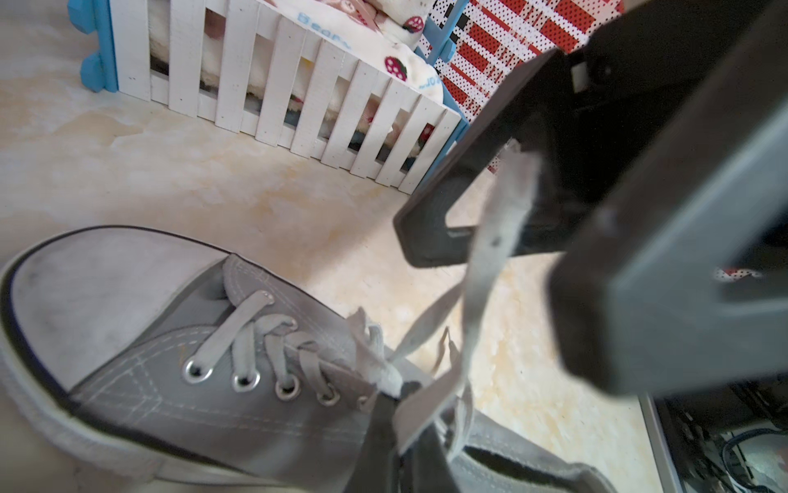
Q1. how far is the hand from the grey sneaker @ (223, 383) at the finger tips
Give it in m. No need to be exact. Digits only.
A1. 0.06

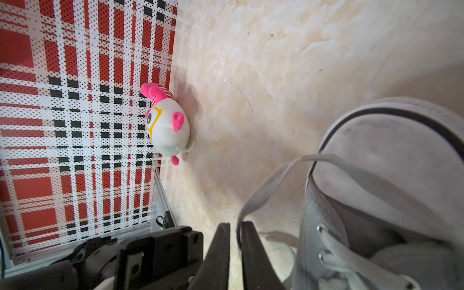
Q2. how far is the hand from the pink-striped plush toy at the finger tips
Give it in m. No need to be exact. Digits only.
A2. 0.28

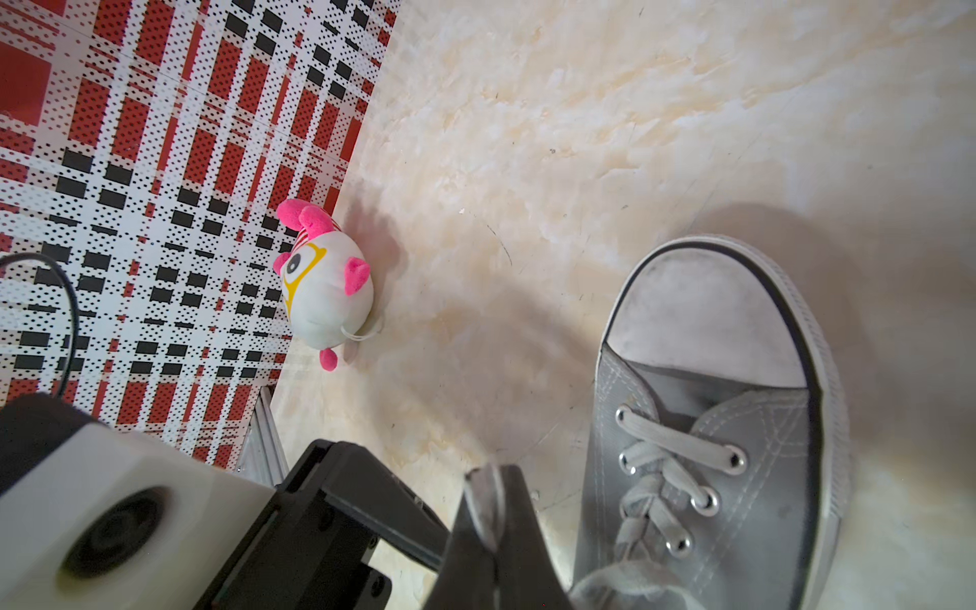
Q3. how far is the hand from the shoe at the finger tips
Give it in m. No need to be exact. Digits only.
A3. 0.08

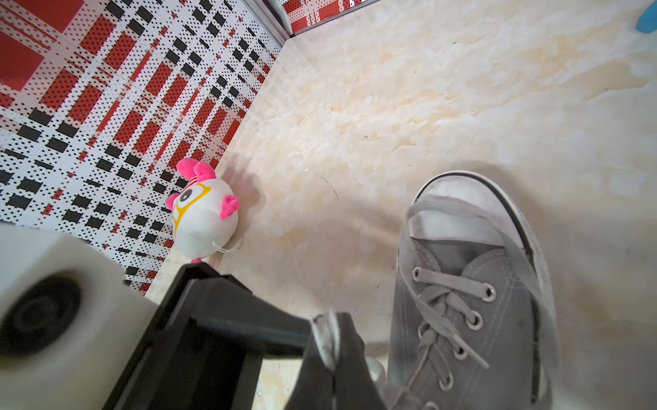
Q4. how far is the hand from the white toe cap @ (460, 194) at the finger tips
Give it in m. No need to be exact. Digits only.
A4. 0.12

